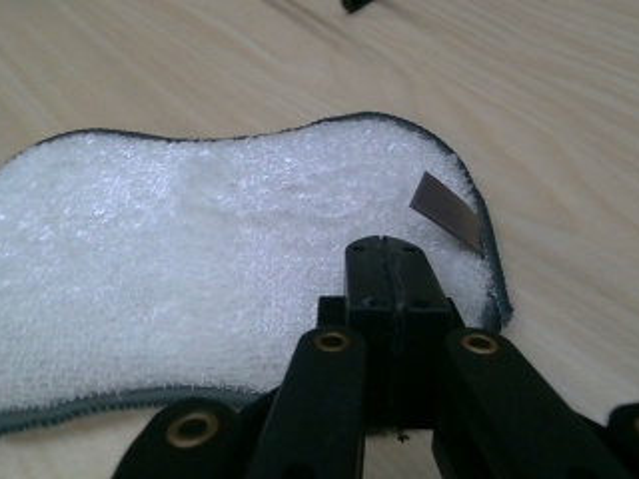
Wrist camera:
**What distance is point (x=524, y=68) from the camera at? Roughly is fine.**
17 centimeters.

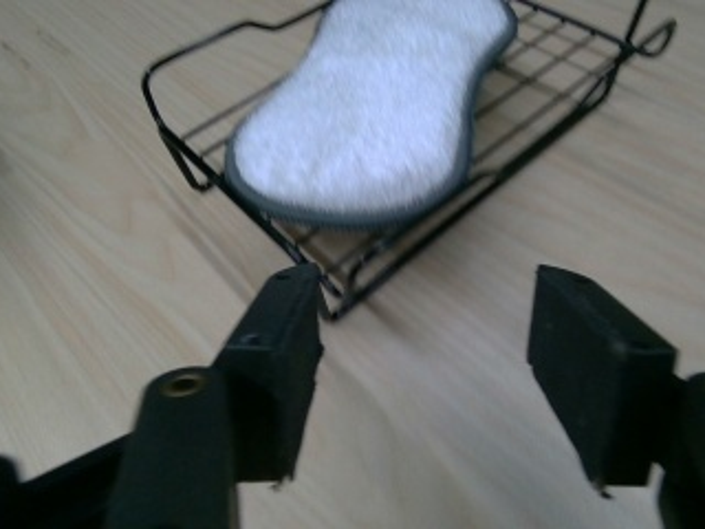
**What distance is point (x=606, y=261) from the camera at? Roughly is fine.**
19 centimeters.

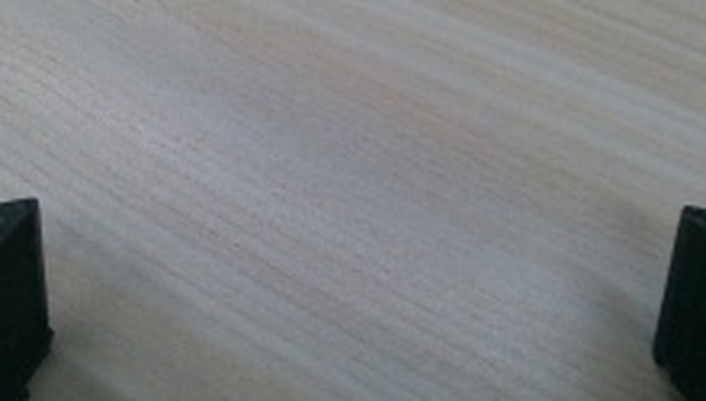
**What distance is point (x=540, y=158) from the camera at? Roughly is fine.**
12 centimeters.

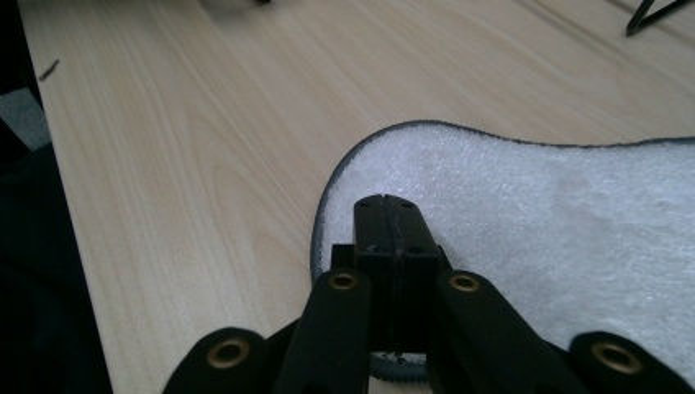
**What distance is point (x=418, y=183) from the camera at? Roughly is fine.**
15 centimeters.

